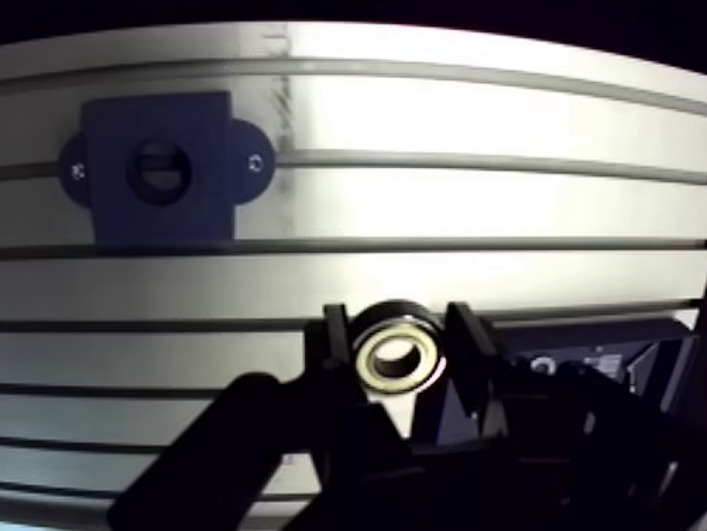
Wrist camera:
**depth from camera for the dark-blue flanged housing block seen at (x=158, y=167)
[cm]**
26.6

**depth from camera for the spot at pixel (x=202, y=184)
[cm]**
25.9

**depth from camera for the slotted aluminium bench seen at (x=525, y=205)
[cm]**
31.8

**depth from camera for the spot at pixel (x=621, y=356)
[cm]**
36.8

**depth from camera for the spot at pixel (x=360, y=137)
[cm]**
28.7

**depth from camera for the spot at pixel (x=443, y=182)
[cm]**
30.5

